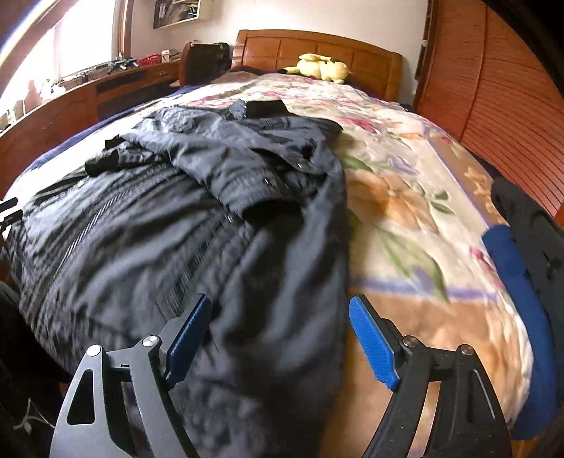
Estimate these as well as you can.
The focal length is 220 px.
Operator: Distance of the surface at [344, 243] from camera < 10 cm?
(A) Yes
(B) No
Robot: B
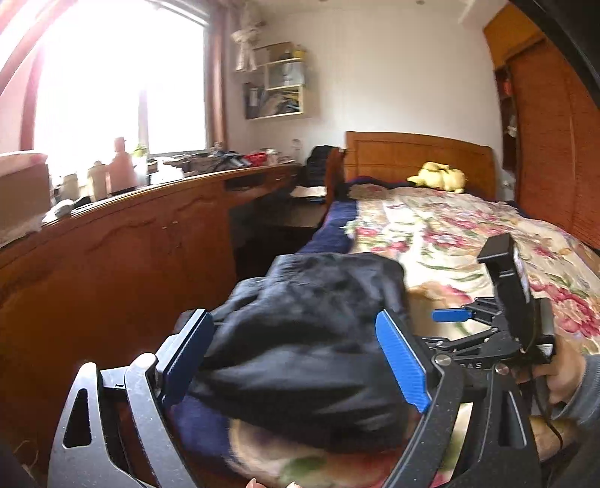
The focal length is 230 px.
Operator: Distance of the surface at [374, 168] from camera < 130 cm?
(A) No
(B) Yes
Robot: A
